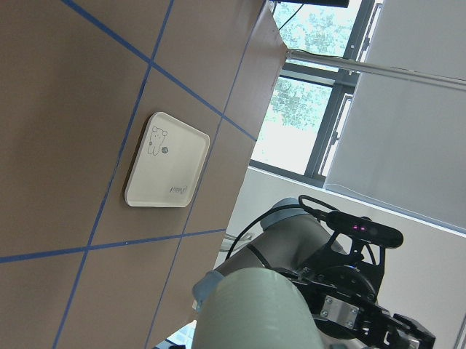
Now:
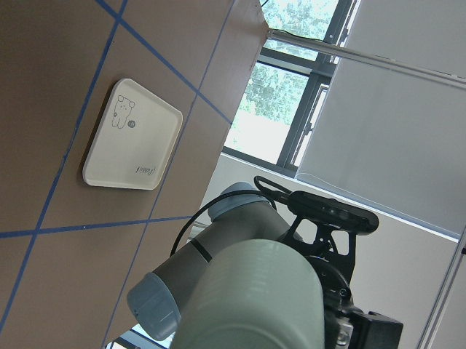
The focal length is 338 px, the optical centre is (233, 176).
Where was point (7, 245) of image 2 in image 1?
[65, 260]
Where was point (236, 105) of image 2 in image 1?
[259, 123]
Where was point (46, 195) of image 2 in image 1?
[96, 217]
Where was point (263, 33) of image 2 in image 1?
[282, 54]
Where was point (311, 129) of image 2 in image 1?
[337, 138]
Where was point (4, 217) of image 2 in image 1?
[62, 236]
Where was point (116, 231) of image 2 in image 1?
[154, 246]
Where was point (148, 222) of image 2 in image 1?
[182, 237]
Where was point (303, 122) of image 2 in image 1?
[330, 132]
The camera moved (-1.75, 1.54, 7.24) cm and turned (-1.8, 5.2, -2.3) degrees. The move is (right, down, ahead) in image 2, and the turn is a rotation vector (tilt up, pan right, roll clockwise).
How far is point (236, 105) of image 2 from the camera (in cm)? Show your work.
Match in image 1: (259, 123)
Lens distortion: small
With the camera's turn undone = (259, 123) rotated by (1.8, -5.2, 2.3) degrees = (231, 113)
Parallax in y = 113 - 105 = 8 px, too small to triangulate
Depth by eye ~ 130.0 cm
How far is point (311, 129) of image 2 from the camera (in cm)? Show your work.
Match in image 1: (337, 138)
Lens distortion: small
With the camera's turn undone = (337, 138) rotated by (1.8, -5.2, 2.3) degrees = (306, 132)
Parallax in x = 306 - 311 = -5 px, too small to triangulate
Depth by eye ~ 257.2 cm
